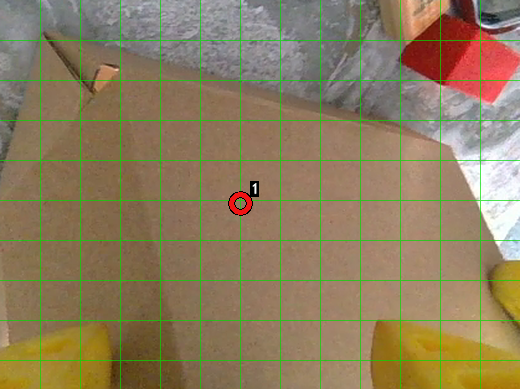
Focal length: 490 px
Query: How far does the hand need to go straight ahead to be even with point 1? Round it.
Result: 4 centimetres
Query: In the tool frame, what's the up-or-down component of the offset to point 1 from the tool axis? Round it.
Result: up 1 centimetre
